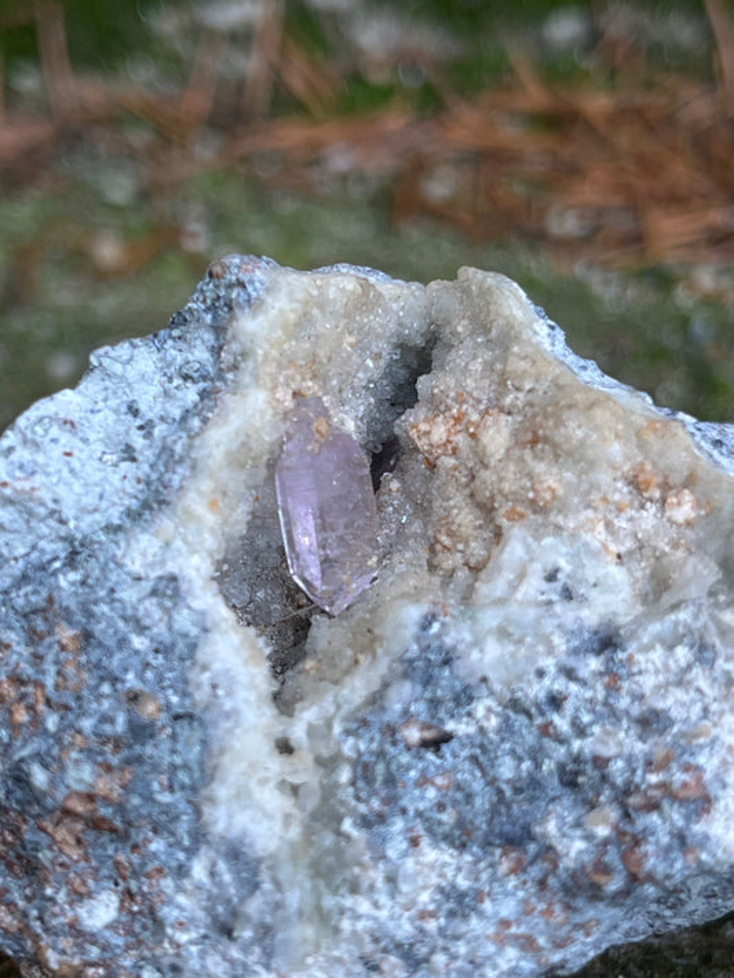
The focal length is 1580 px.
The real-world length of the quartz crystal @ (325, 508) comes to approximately 2cm.
